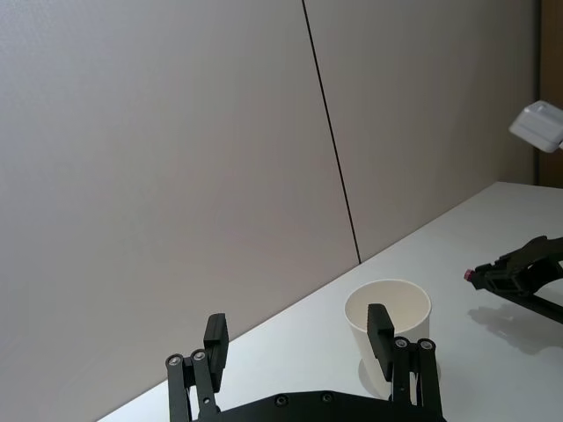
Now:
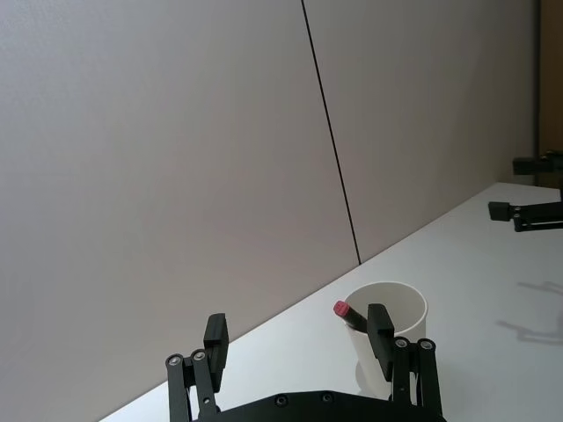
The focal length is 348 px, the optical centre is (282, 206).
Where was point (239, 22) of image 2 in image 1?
[240, 20]
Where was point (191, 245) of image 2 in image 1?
[191, 244]
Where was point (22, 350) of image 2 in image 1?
[21, 349]
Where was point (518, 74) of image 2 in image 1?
[517, 73]
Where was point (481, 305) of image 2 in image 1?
[482, 303]
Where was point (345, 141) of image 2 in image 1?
[345, 140]
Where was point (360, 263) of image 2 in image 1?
[360, 262]
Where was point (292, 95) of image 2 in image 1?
[293, 93]
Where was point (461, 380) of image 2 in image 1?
[463, 378]
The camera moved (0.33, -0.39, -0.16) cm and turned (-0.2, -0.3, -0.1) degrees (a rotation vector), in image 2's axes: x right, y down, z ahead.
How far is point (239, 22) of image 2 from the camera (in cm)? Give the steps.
In image 1: (240, 20)
Lens distortion: small
Without the rotation = (240, 20) rotated by (0.2, 0.3, 0.1) degrees = (242, 18)
Shift in y = 18 − 22 = -4 px, too small to triangulate
Estimated depth ≈ 45.5 cm
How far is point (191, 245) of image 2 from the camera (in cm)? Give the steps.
In image 1: (191, 244)
Lens distortion: small
Without the rotation = (191, 244) rotated by (0.2, 0.3, 0.1) degrees = (193, 243)
Shift in x = 193 − 191 = 2 px, too small to triangulate
Estimated depth ≈ 48.4 cm
